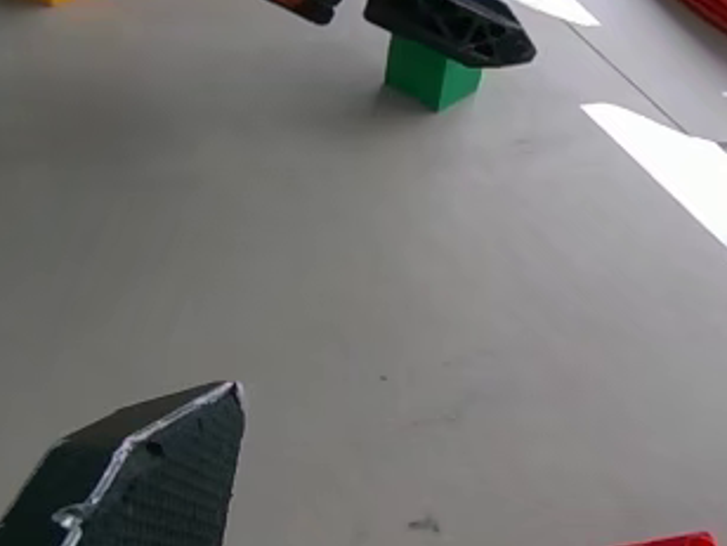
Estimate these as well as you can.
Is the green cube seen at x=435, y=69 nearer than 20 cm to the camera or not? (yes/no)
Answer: No
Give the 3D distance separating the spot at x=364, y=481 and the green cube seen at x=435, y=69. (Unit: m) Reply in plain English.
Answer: The vector from the spot at x=364, y=481 to the green cube seen at x=435, y=69 has a length of 0.202 m.
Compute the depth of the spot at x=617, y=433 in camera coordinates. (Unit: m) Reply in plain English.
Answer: The camera is separated from the spot at x=617, y=433 by 0.278 m.
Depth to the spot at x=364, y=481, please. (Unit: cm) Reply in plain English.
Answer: Measured from the camera, the spot at x=364, y=481 is 25.8 cm away.
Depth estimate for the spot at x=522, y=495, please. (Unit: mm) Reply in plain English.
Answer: The distance between the lens and the spot at x=522, y=495 is 258 mm.
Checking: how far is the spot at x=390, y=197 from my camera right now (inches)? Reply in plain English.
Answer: The depth of the spot at x=390, y=197 is 14.1 in.
